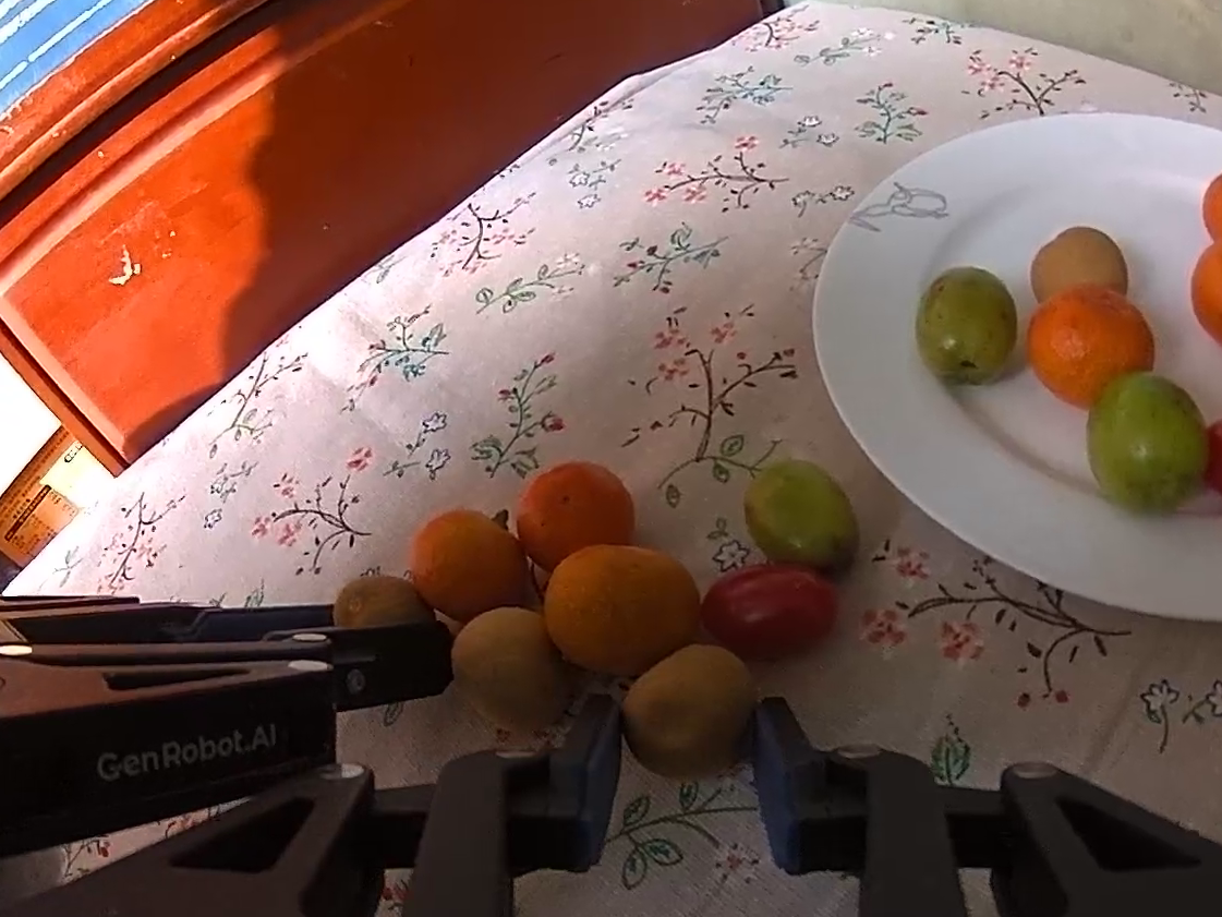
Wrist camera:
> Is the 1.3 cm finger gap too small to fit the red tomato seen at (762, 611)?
yes
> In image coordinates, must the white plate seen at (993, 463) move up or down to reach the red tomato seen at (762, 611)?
down
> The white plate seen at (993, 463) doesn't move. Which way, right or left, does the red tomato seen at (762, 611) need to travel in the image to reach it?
right
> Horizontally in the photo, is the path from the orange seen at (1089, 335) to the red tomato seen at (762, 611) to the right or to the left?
left
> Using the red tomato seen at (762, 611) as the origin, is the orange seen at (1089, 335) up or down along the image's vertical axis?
up
